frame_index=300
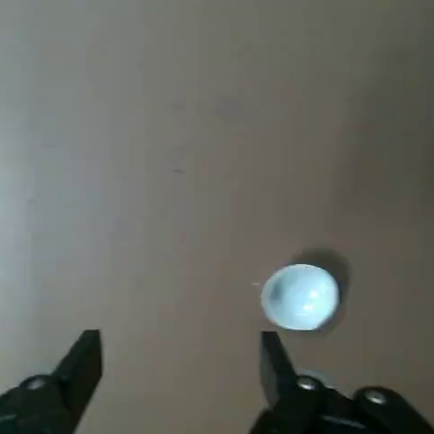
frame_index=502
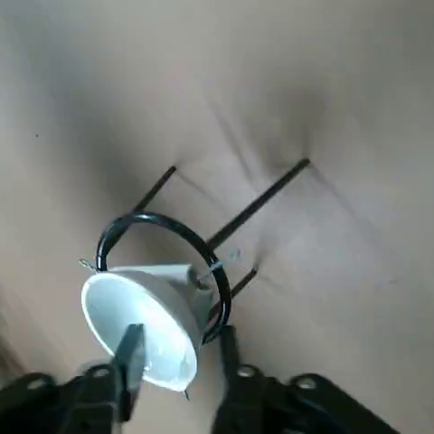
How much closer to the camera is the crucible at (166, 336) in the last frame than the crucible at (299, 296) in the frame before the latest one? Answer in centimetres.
16.1 cm
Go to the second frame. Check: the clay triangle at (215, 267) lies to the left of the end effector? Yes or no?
no
